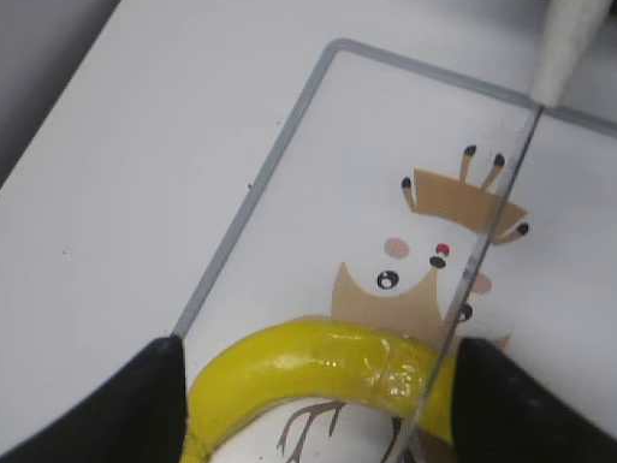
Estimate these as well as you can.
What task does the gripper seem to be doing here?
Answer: It seems to be picking up or putting down a yellow banana.
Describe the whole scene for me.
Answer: Two dark gripper fingers are at the bottom of the view, with a yellow banana between them. Beneath it is a pale surface with a grey border and a cartoon animal face with antlers. A thin grey rod with a pale end crosses the right side of the view.
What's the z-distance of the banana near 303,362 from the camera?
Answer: 25.8 cm
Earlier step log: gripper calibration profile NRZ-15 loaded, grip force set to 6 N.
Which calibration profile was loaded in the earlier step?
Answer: Profile NRZ-15
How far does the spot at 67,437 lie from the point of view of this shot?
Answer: 8.1 cm
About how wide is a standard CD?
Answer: A standard CD is about 12 centimetres across.
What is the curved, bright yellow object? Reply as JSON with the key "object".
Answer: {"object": "banana"}
